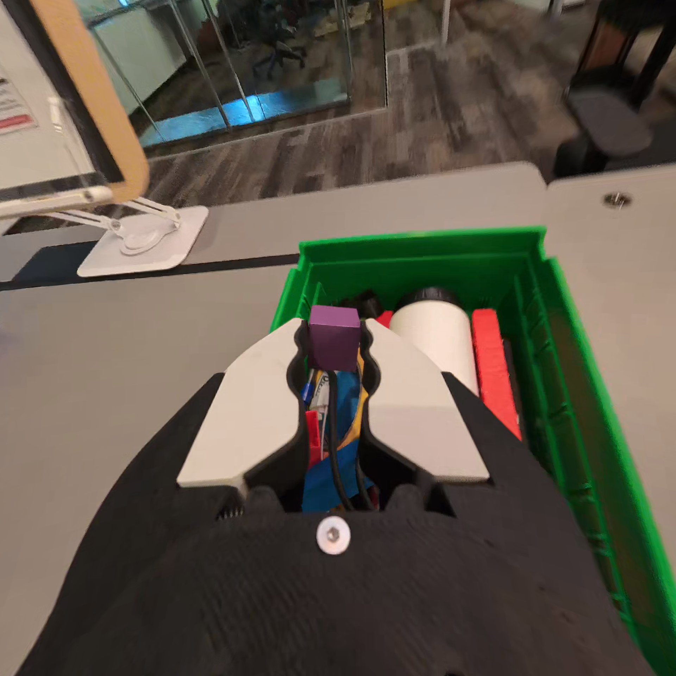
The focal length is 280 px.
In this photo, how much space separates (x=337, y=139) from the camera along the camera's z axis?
7.039 feet

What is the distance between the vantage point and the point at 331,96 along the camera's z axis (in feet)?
8.24

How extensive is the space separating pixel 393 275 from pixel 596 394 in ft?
0.60

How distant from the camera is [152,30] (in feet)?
12.66

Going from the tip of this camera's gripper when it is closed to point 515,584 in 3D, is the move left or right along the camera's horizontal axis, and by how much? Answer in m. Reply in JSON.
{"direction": "right", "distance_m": 0.029}

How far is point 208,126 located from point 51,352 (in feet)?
10.75

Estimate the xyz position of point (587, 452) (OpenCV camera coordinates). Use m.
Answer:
(0.142, 0.065, 0.161)

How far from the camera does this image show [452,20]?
3059 millimetres

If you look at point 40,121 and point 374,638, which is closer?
point 374,638

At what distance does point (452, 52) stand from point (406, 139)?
153.2 centimetres

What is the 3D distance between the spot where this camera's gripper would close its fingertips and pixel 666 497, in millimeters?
277

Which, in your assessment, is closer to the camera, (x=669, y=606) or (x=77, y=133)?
(x=669, y=606)

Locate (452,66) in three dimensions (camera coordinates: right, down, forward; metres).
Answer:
(0.979, -2.329, 2.429)

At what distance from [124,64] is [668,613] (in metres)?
5.50

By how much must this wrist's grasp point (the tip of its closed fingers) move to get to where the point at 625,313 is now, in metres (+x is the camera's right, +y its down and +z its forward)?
(0.310, -0.019, 0.159)

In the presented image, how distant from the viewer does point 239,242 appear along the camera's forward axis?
47.2 centimetres

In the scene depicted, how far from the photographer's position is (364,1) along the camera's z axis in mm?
3914

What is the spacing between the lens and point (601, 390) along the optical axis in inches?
6.11

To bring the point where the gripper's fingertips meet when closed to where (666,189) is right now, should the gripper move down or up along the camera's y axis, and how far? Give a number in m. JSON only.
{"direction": "up", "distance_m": 0.197}

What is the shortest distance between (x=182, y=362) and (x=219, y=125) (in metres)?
3.29

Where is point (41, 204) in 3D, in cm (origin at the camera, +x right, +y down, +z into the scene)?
(-37.6, -17.0, 35.9)

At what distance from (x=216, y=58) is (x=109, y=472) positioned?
6.29m

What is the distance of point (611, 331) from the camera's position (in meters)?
0.29

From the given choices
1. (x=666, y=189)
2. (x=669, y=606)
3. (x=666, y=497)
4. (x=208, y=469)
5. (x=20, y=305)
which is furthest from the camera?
(x=20, y=305)

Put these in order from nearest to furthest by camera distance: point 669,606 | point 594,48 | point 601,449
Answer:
point 669,606, point 601,449, point 594,48

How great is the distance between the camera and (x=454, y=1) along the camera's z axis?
128.46 inches

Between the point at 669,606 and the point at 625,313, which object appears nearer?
the point at 669,606
